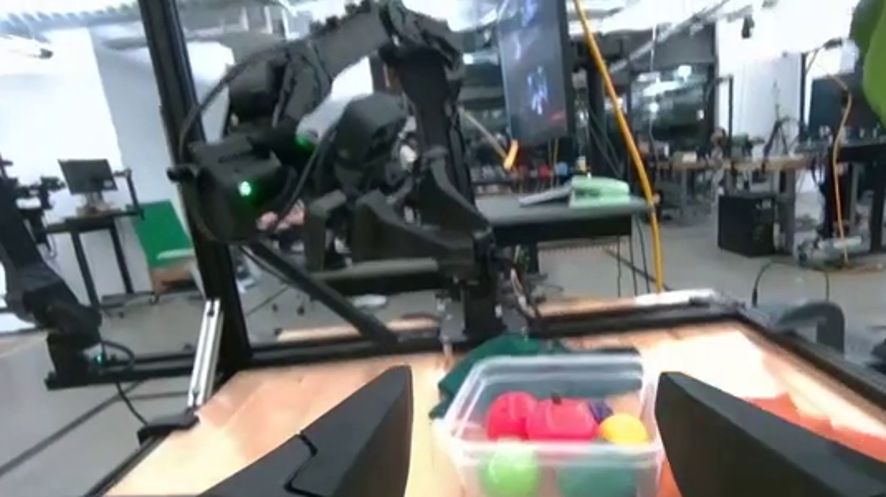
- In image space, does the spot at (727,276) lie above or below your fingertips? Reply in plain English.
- The spot at (727,276) appears above the fingertips in the picture.
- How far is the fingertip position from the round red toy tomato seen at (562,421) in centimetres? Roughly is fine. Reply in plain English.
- 33cm from the fingertips.
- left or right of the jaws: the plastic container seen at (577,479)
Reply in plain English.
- Should be right.
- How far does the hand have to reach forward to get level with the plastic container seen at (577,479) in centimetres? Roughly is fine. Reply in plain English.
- Approximately 21cm.
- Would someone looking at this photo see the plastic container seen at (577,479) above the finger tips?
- No.
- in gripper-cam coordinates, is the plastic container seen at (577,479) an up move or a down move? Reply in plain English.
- Down, in the image.
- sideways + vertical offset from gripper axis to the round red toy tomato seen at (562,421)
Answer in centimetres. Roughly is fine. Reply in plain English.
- Move 5cm to the right and 18cm down.
